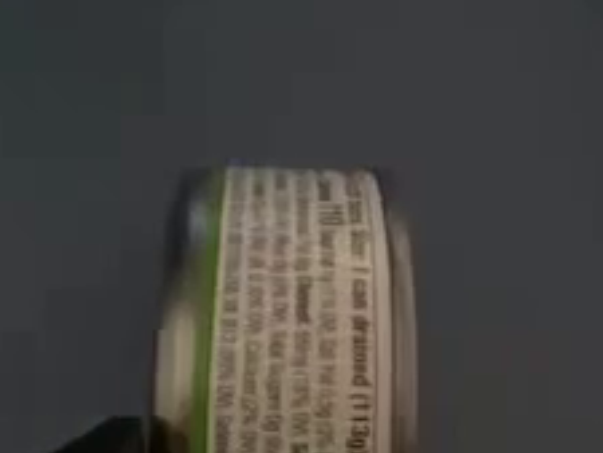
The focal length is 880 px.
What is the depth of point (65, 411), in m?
0.191
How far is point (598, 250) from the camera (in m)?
0.206
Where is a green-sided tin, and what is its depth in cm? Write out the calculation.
Pixel: (288, 325)
Endpoints: (158, 418), (412, 428)
Size in pixels = √((412 - 158)² + (428 - 418)²) = 254 px
True size ≈ 3.2 cm
Distance = focal length × true size / size in pixels = 880 × 3.2 / 254 = 11.1 cm
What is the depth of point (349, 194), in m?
0.129
